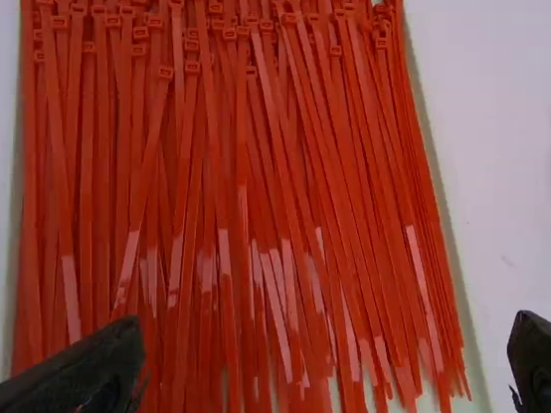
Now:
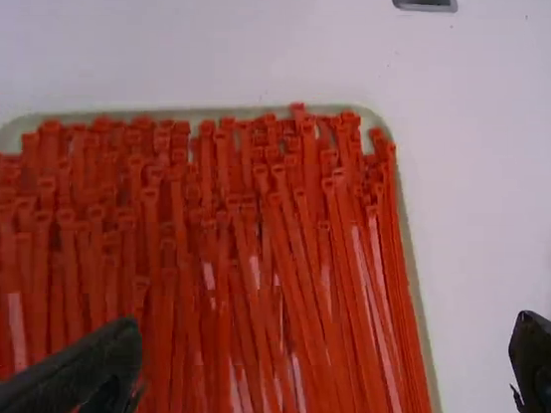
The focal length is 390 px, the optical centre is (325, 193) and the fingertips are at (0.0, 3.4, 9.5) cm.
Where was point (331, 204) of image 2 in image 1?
[343, 32]
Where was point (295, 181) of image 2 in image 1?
[309, 9]
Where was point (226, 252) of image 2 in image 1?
[245, 60]
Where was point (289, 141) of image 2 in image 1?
out of view
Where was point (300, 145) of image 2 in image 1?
out of view
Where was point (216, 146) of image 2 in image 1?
out of view
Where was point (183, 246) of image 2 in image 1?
[206, 50]
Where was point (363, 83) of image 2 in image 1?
out of view
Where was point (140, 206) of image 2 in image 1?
[167, 11]
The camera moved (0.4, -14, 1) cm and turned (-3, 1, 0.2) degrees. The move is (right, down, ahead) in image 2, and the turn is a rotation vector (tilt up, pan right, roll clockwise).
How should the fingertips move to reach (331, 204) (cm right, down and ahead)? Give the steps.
Match in image 1: (343, 32)
Lens distortion: small
Without the rotation = (343, 32) rotated by (3, -1, -0.2) degrees = (336, 8)
Shift in y = 8 - 204 = -196 px
Pixels from centre = 8 - 193 = -185 px
Depth = (focal length × move down - pixels from centre × move ahead) / shift = (390 × (-14) - (-185) × 1) / (-196) = (-5460 - (-185)) / (-196) = -5275 / (-196) = 26.9 cm
Right of the camera = (x - centre x) × depth / focal length = (331 - 325) × 26.9 / 390 = 0.4 cm
Down from the camera = (y - centre y) × depth / focal length = (204 - 193) × 26.9 / 390 = 0.8 cm
From the fingertips = (right, down, depth) - fingertips = (0.4, 0.8, 26.9) - (0.0, 3.4, 9.5) = (0.4, -2.6, 17.4) cm
Between the fingers? no
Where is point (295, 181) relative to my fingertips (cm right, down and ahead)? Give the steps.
Match in image 1: (309, 9)
Lens distortion: small
Without the rotation = (309, 9) rotated by (3, -1, -0.2) degrees = (301, -17)
Shift in y = -17 - 181 = -198 px
Pixels from centre = -17 - 193 = -210 px
Depth = (focal length × move down - pixels from centre × move ahead) / shift = (390 × (-14) - (-210) × 1) / (-198) = (-5460 - (-210)) / (-198) = -5250 / (-198) = 26.5 cm
Right of the camera = (x - centre x) × depth / focal length = (295 - 325) × 26.5 / 390 = -2.0 cm
Down from the camera = (y - centre y) × depth / focal length = (181 - 193) × 26.5 / 390 = -0.8 cm
From the fingertips = (right, down, depth) - fingertips = (-2.0, -0.8, 26.5) - (0.0, 3.4, 9.5) = (-2.0, -4.2, 17.0) cm
Between the fingers? no
